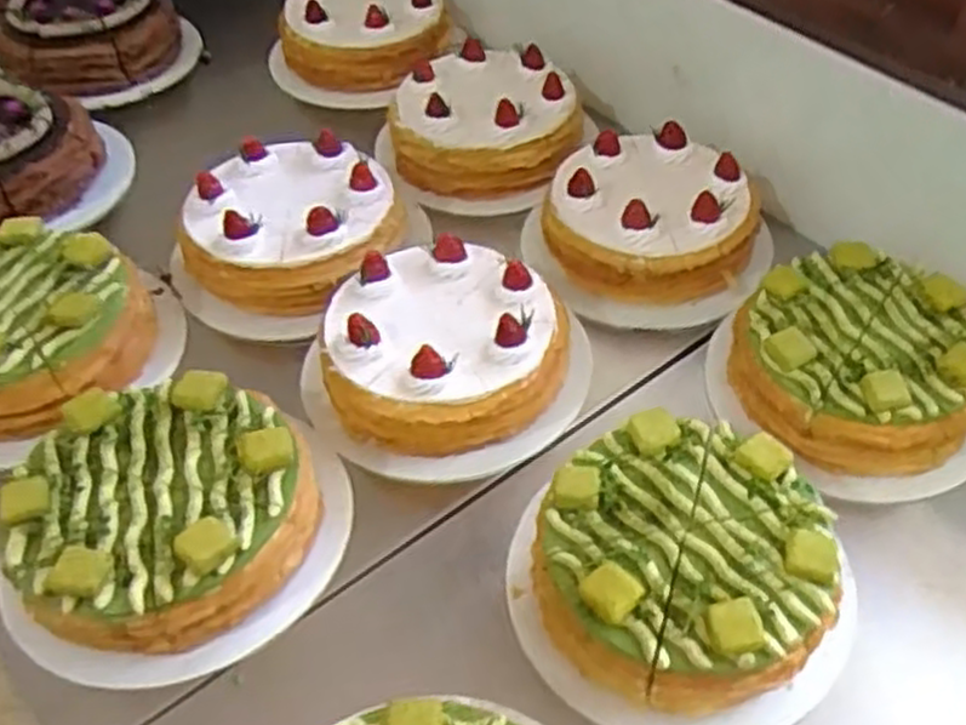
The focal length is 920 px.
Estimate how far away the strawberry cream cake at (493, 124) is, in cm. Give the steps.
Opposite edges: (381, 131), (584, 131)
Actual size ~ 19.2 cm
Size in the image = 584 - 381 = 203 px
Distance from the camera = focal length * actual size / size in the image = 920 * 19.2 / 203 = 87.0 cm
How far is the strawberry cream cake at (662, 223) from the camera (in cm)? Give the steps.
Opposite edges: (539, 212), (760, 212)
Actual size ~ 18.5 cm
Size in the image = 760 - 539 = 221 px
Distance from the camera = focal length * actual size / size in the image = 920 * 18.5 / 221 = 77.0 cm
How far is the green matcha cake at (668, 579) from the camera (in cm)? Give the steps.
Opposite edges: (531, 563), (843, 563)
Actual size ~ 18.7 cm
Size in the image = 843 - 531 = 312 px
Distance from the camera = focal length * actual size / size in the image = 920 * 18.7 / 312 = 55.1 cm
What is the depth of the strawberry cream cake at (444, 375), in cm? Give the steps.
Opposite edges: (303, 360), (591, 359)
Actual size ~ 20.8 cm
Size in the image = sqrt((591 - 303)**2 + (360 - 359)**2) = 288 px
Distance from the camera = focal length * actual size / size in the image = 920 * 20.8 / 288 = 66.4 cm
